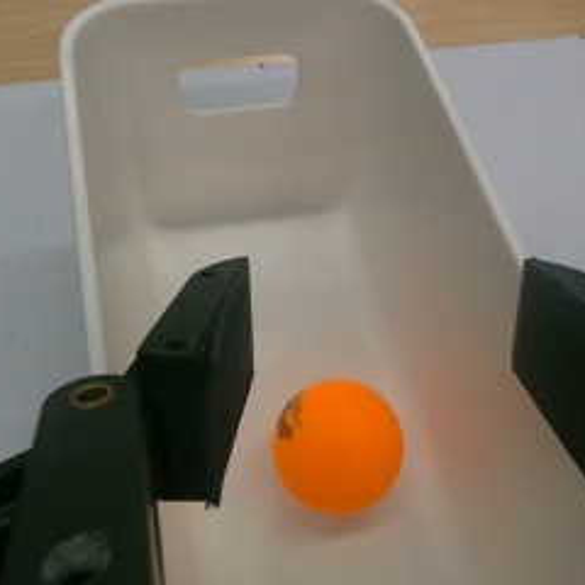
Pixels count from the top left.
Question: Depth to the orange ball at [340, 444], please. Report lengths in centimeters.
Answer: I'd say 16.3 centimeters.

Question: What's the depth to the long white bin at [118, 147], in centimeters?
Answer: I'd estimate 18.0 centimeters.

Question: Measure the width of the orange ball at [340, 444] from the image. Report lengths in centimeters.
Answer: 4.2 centimeters

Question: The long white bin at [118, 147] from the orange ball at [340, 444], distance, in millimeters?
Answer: Looks like 123 millimeters.

